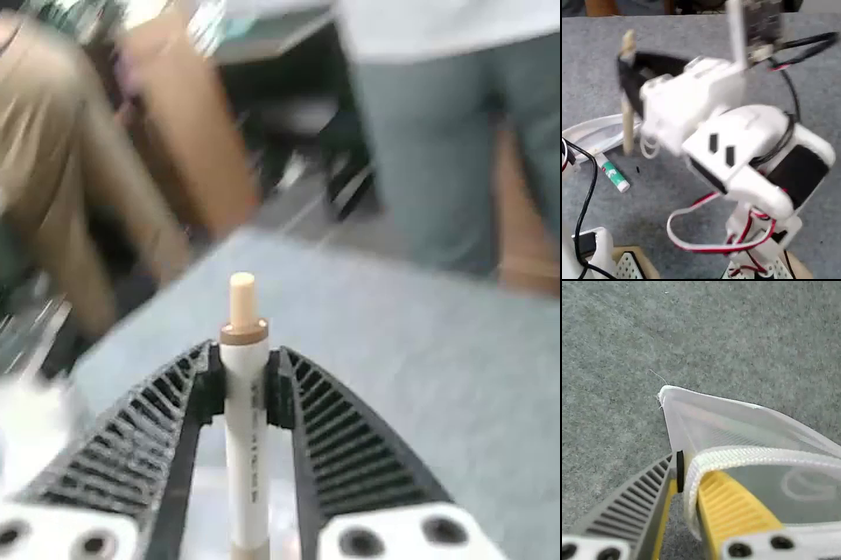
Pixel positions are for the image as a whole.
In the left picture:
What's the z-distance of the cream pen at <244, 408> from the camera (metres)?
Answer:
0.135 m.
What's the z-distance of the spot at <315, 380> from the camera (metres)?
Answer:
0.121 m.
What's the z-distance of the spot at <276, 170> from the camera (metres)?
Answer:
2.283 m.
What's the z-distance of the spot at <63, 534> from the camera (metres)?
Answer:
0.071 m.
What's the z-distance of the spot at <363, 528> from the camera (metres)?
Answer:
0.074 m.
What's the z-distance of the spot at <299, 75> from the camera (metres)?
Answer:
2.012 m.
